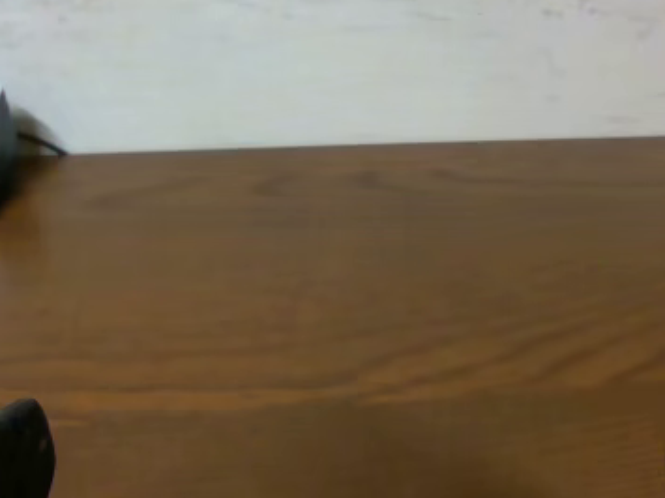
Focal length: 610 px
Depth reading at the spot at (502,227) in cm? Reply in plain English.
The spot at (502,227) is at a depth of 46.8 centimeters.
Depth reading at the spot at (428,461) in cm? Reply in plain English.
The spot at (428,461) is at a depth of 28.5 centimeters.
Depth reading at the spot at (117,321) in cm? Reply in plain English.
The spot at (117,321) is at a depth of 37.8 centimeters.
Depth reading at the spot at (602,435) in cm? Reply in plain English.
The spot at (602,435) is at a depth of 29.5 centimeters.
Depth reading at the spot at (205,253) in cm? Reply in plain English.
The spot at (205,253) is at a depth of 44.1 centimeters.
